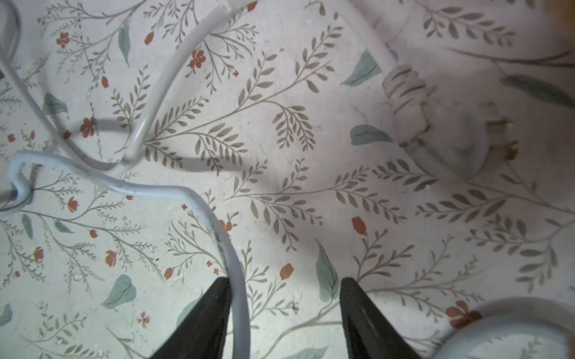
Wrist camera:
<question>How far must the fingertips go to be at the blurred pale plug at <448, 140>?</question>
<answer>9.2 cm</answer>
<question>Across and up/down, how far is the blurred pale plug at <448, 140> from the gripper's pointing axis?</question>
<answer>6.4 cm to the right; 6.4 cm up</answer>
